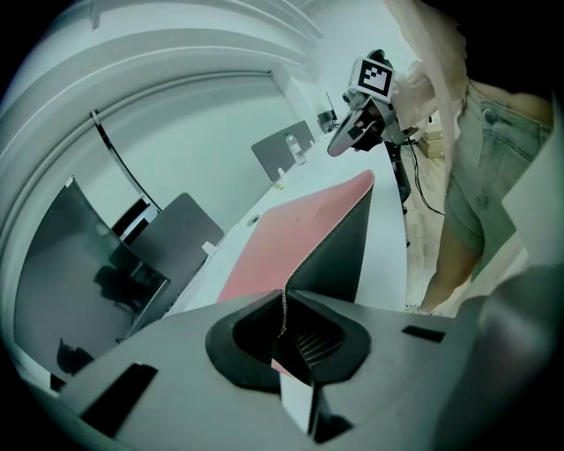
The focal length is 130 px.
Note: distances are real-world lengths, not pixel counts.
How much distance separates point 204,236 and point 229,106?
3.439 ft

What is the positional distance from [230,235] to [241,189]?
1.575 feet

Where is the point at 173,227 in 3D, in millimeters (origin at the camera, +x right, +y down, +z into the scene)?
(-384, 10, 388)

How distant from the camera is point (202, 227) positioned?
46.8cm

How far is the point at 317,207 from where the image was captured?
1.169 feet

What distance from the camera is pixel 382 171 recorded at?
0.325m

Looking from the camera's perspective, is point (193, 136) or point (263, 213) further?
point (193, 136)

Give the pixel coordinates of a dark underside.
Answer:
[339, 256]

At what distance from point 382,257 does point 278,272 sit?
18.8 centimetres

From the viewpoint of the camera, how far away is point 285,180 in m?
0.722

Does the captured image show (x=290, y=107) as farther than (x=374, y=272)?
Yes

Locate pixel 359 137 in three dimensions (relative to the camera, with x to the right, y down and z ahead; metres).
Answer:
(0.139, -0.158, 0.196)

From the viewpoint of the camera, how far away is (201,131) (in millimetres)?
679

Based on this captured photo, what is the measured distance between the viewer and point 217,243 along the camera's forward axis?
510 mm

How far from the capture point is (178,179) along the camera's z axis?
0.611 metres

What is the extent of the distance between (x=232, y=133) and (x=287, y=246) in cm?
98.6

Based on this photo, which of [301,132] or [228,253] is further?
[301,132]

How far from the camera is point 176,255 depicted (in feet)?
1.292
